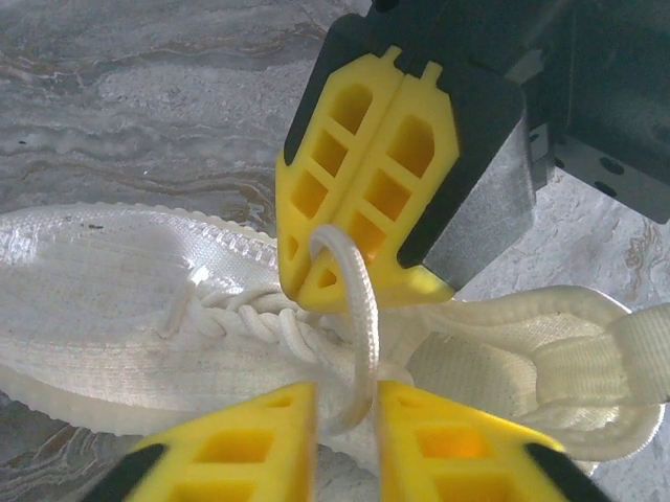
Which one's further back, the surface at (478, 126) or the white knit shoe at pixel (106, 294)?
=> Farther: the white knit shoe at pixel (106, 294)
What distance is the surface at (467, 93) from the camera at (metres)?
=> Around 0.075 m.
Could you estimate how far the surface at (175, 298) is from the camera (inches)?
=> Roughly 5.5 in.
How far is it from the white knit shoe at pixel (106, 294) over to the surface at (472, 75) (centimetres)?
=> Roughly 14.7 cm.
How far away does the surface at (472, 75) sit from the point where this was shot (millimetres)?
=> It's 75 mm away.
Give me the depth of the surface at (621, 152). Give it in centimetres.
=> Roughly 9.5 cm.
